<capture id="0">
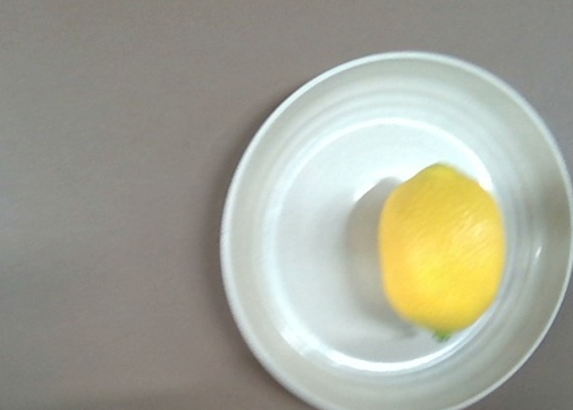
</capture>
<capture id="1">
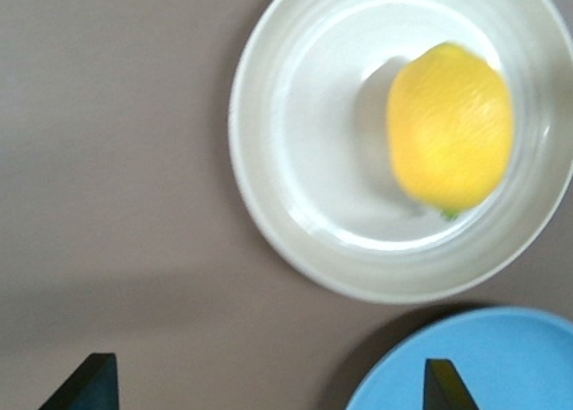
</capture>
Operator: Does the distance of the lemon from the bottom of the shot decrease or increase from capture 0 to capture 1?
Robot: Increase.
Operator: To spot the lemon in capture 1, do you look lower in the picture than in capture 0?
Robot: No.
